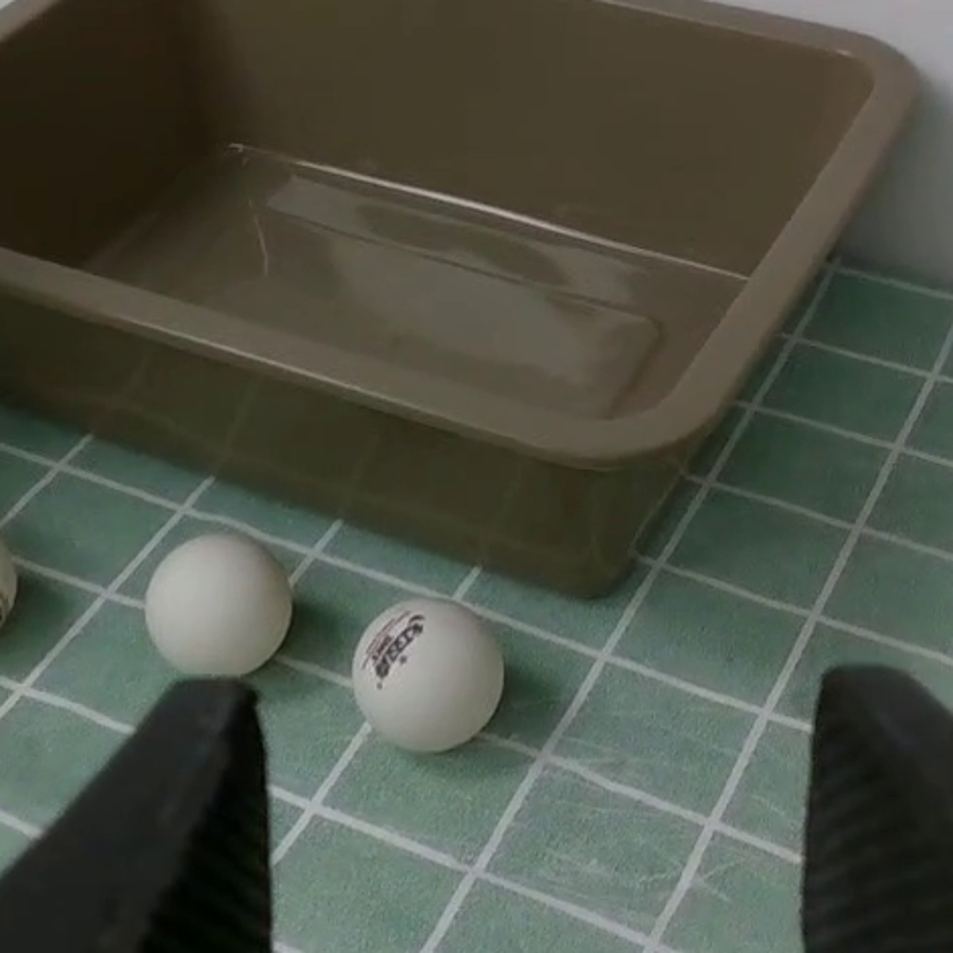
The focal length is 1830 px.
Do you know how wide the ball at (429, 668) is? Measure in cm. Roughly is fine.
4
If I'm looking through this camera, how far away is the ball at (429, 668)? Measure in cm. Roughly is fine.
48
